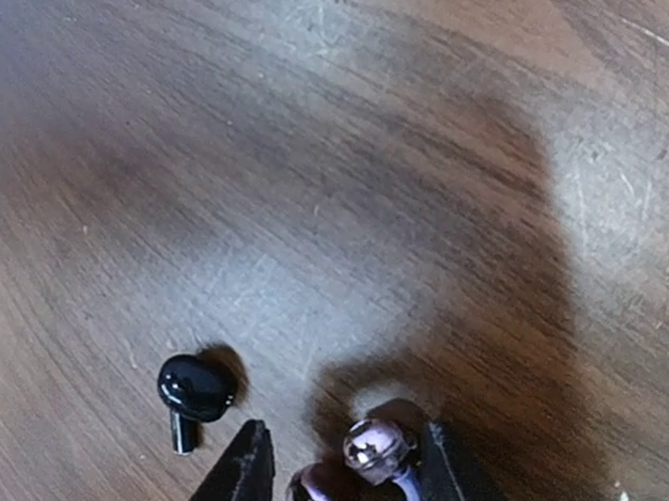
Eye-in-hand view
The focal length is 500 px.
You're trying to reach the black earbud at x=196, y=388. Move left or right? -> left
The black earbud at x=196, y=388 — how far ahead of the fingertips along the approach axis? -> roughly 1.4 cm
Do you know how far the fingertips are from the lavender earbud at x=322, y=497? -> roughly 1.5 cm
